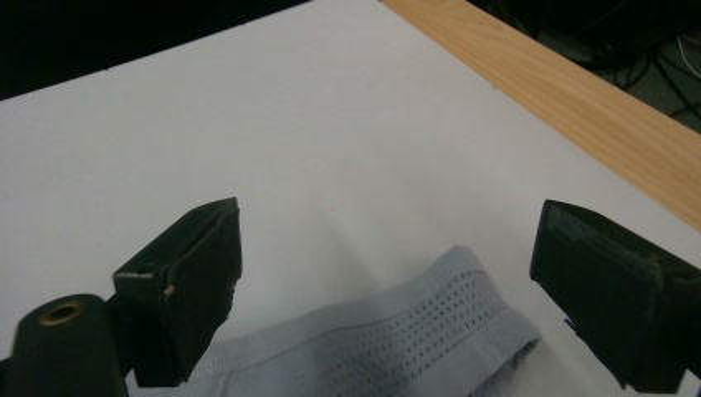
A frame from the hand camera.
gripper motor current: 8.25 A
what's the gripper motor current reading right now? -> 8.25 A
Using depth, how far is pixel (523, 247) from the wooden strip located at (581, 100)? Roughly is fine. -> 6 inches
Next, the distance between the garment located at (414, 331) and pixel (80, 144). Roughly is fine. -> 10 inches
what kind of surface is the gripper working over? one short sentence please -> it's a plain white flat surface, like a tabletop.
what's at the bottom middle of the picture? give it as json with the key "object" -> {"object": "grey knitted fabric item with small holes in it"}
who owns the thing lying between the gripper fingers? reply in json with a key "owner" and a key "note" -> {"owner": null, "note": "can't tell from the photo"}
